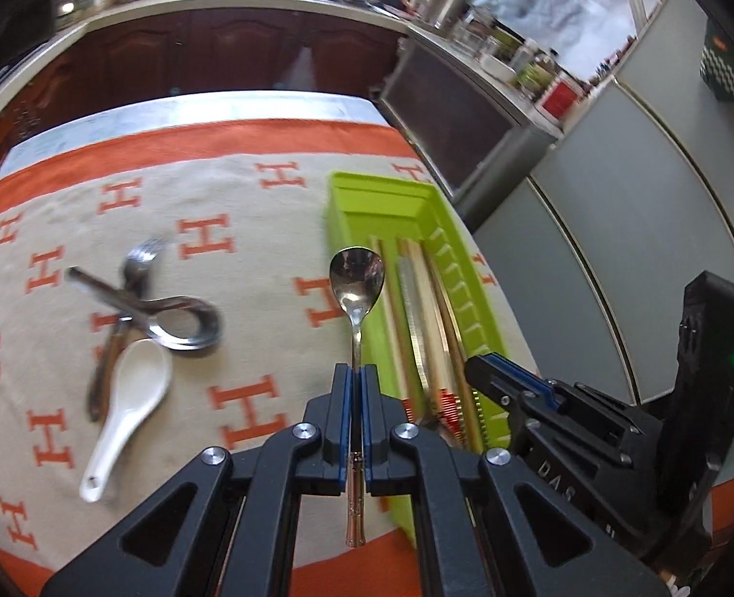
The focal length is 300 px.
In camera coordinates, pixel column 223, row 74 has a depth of 26.4 inches.
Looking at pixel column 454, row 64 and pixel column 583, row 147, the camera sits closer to pixel column 583, row 147.
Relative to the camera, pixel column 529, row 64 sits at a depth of 22.9 inches.
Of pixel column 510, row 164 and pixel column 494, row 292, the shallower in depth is pixel column 494, row 292.
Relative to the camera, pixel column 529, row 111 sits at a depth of 23.4 inches.
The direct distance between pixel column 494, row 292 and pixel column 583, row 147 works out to 17.0 inches.
